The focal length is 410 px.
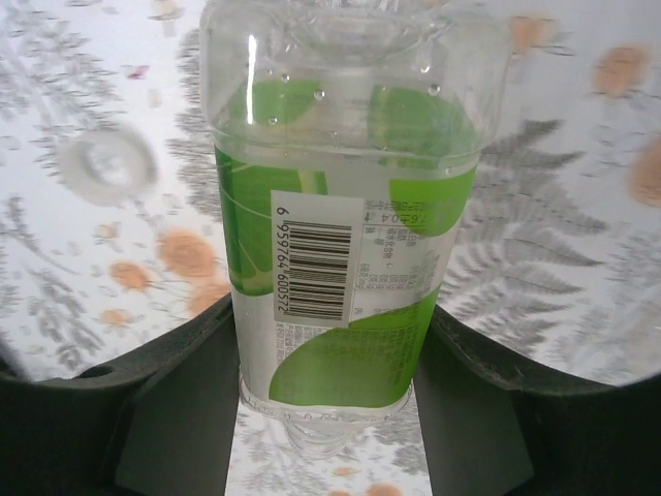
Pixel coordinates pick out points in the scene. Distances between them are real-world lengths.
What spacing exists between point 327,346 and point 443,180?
0.159ft

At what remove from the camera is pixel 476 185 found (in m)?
0.188

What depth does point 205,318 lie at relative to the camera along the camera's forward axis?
0.111 meters

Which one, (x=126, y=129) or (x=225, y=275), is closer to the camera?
(x=126, y=129)

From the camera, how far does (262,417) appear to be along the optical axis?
0.977 ft

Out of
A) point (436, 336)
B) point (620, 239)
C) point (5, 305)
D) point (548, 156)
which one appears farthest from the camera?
point (5, 305)

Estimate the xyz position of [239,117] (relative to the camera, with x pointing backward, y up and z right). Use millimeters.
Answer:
(-70, 22, -16)

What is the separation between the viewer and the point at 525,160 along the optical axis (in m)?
0.181

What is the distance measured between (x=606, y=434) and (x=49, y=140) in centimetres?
22.3

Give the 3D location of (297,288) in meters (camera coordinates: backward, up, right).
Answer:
(-0.086, -0.009, -0.007)

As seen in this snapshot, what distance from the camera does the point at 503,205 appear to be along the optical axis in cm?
19.3

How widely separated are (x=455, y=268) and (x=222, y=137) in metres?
0.170

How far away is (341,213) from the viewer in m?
0.074

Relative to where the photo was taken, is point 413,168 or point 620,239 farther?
point 620,239

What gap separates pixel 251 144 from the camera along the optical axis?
0.229 feet

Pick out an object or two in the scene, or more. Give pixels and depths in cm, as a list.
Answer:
- green-labelled bottle (341, 155): 6.8 cm

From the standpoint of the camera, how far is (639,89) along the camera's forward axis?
16.2 cm

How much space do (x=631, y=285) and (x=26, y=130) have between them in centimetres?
31.1
